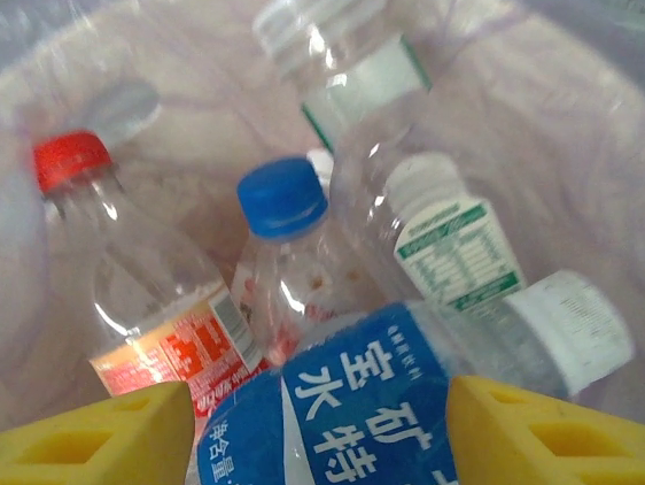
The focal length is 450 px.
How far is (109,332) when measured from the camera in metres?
0.170

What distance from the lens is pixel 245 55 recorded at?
17.6 cm

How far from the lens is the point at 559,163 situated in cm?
15.0

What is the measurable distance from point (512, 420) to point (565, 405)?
12 millimetres

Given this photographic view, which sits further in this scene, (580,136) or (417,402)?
(580,136)

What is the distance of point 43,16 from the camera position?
150 mm

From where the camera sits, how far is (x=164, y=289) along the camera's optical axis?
0.177 m

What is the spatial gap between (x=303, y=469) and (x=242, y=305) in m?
0.100

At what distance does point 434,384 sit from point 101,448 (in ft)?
0.242

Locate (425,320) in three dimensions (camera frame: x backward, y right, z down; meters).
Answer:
(-0.124, 0.028, 0.021)

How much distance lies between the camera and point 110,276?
0.578 ft

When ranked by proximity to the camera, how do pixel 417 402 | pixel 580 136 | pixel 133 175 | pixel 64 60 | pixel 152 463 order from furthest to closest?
pixel 133 175
pixel 64 60
pixel 580 136
pixel 417 402
pixel 152 463

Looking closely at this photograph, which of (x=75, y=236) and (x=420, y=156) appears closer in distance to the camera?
(x=420, y=156)

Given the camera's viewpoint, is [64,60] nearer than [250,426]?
No

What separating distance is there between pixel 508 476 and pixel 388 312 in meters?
0.064

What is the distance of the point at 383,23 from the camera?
131mm

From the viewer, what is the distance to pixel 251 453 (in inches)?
4.33

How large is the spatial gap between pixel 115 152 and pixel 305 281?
111mm

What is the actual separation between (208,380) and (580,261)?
0.466ft

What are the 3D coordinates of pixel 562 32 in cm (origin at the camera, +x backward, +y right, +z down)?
(-12.3, 6.7, -5.8)

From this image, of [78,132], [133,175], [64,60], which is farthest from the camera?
[133,175]

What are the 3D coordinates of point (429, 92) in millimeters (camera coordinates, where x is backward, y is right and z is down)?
(-140, 34, -47)

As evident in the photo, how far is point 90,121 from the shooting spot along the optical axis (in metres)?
0.180
